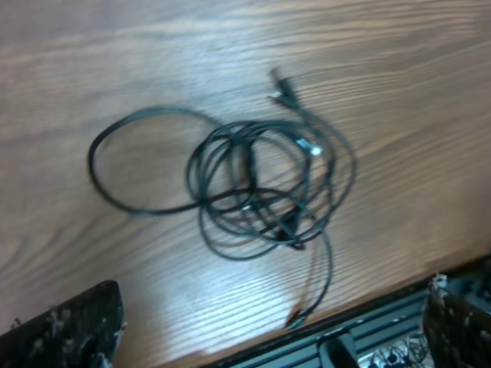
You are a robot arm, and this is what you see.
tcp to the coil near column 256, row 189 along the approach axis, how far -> 10.0 inches along the approach axis.
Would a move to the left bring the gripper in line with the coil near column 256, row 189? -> Yep.
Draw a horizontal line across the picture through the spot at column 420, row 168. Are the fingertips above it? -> Nope.
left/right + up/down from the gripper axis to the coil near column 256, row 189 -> Move the gripper 0.9 inches left and 3.7 inches down.
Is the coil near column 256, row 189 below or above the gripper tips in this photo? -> The coil near column 256, row 189 appears above the gripper tips in the photo.
